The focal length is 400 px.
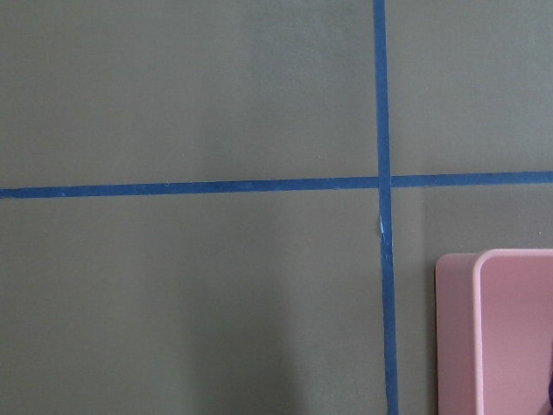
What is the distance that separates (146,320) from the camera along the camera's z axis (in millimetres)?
359

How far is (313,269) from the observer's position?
351 mm

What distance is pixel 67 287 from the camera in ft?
1.198

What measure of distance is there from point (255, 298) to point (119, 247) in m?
0.131

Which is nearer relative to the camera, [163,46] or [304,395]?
[304,395]

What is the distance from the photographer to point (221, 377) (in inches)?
13.85

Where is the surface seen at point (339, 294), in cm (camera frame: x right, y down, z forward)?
(5.4, 7.5, 34.8)

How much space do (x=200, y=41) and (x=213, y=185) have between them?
13.2 centimetres

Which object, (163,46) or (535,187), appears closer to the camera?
(535,187)

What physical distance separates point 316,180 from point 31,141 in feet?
0.868

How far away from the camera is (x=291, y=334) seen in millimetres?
349

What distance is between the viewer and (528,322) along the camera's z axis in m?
0.334

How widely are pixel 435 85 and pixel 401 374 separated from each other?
9.80 inches

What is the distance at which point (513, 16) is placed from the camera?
1.142 feet

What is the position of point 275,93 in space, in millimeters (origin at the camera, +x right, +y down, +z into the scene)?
(-1, -102, 360)

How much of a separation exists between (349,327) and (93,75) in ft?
1.059

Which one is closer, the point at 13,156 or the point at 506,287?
the point at 506,287

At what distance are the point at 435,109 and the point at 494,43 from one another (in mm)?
77

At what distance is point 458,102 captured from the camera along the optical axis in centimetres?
34.8

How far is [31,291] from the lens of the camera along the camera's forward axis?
0.368 meters

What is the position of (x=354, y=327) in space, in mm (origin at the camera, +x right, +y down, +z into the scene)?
(67, 102, 346)
